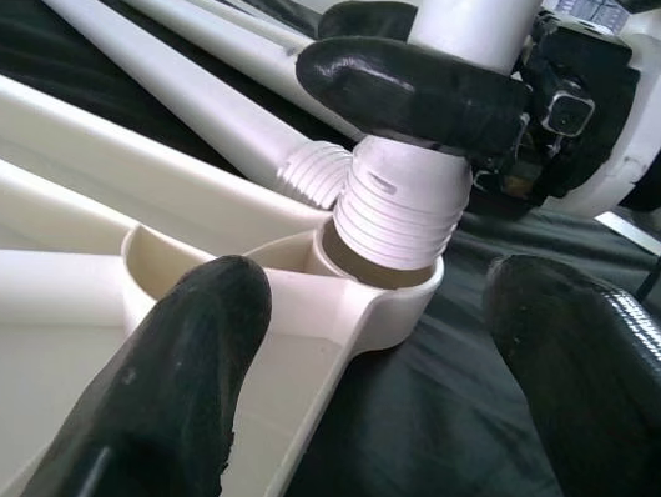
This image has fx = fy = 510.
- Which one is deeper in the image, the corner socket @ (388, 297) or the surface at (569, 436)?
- the corner socket @ (388, 297)
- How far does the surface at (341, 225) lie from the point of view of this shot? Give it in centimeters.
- 21.0 cm
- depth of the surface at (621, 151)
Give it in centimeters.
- 15.5 cm
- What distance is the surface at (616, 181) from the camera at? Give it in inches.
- 6.2 in
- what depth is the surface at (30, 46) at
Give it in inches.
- 14.9 in
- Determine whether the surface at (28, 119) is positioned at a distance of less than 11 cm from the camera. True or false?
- false
